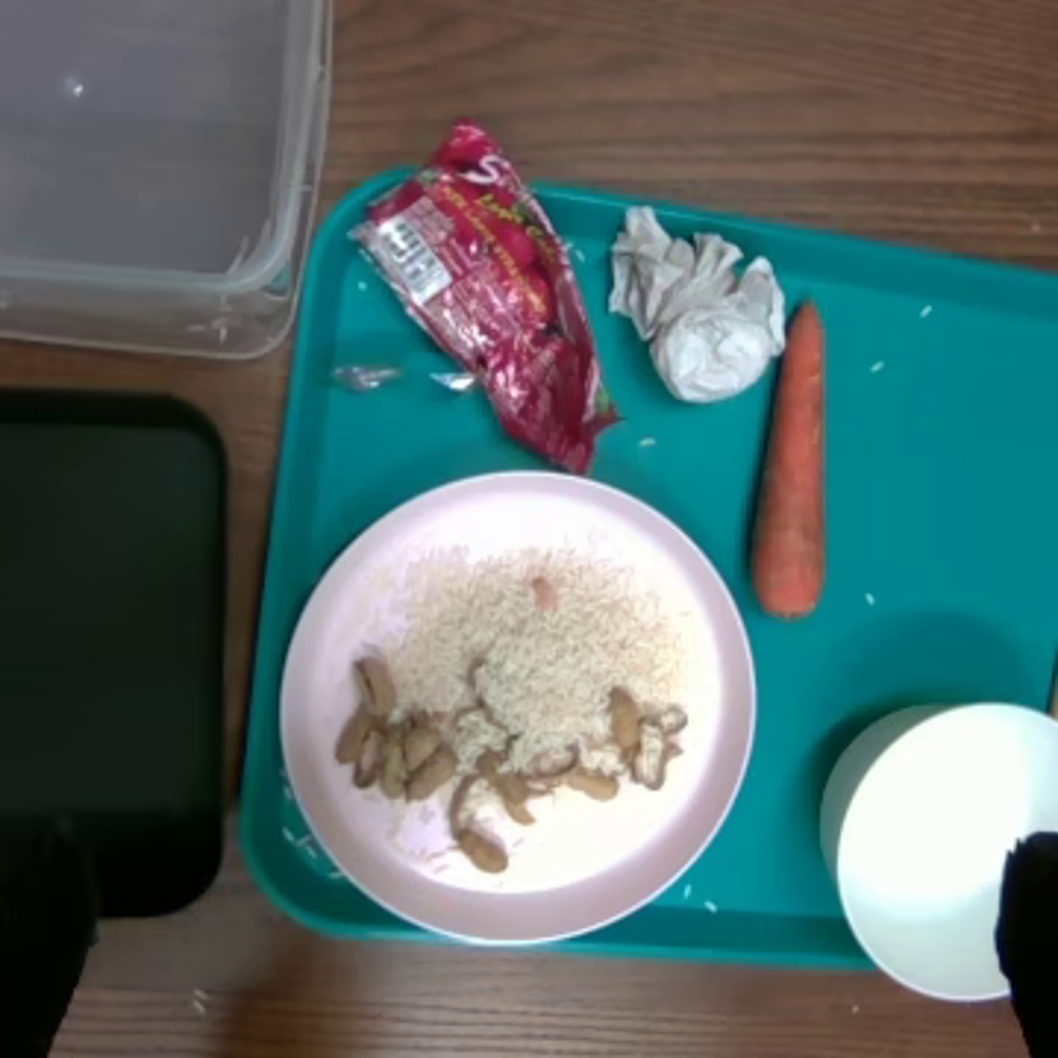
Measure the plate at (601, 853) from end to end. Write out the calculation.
Actual span: about 18.7 cm
Endpoints: (283, 708), (753, 708)
Span in the image = 753 - 283 = 470 px
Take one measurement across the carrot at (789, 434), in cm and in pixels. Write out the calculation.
Actual span: about 11.7 cm
Endpoints: (789, 330), (789, 615)
Span in the image = 615 - 330 = 285 px
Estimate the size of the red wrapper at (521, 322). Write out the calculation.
Actual span: about 11.8 cm
Endpoints: (414, 176), (600, 430)
Span in the image = sqrt((600 - 414)^2 + (430 - 176)^2) = 315 px
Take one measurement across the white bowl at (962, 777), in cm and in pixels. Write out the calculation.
Actual span: about 11.6 cm
Endpoints: (863, 945), (1053, 720)
Span in the image = sqrt((1053 - 863)^2 + (945 - 720)^2) = 294 px
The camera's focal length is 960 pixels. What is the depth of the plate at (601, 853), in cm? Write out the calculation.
Distance = focal length * actual span / span in the image = 960 * 18.7 / 470 = 38.2 cm
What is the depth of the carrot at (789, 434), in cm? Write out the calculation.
Distance = focal length * actual span / span in the image = 960 * 11.7 / 285 = 39.4 cm
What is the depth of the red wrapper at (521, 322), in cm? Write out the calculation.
Distance = focal length * actual span / span in the image = 960 * 11.8 / 315 = 36.0 cm
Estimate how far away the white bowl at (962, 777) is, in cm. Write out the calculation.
Distance = focal length * actual span / span in the image = 960 * 11.6 / 294 = 37.9 cm
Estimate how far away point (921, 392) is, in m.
0.413
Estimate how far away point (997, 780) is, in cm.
39.6
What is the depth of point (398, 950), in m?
0.388
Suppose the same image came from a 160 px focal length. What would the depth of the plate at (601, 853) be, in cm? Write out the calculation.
Distance = focal length * actual span / span in the image = 160 * 18.7 / 470 = 6.4 cm
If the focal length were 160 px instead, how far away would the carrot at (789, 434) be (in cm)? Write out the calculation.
Distance = focal length * actual span / span in the image = 160 * 11.7 / 285 = 6.6 cm
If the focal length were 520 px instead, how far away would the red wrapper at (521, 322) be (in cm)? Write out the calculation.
Distance = focal length * actual span / span in the image = 520 * 11.8 / 315 = 19.5 cm
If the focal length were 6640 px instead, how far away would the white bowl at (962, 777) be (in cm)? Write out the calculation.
Distance = focal length * actual span / span in the image = 6640 * 11.6 / 294 = 262.0 cm
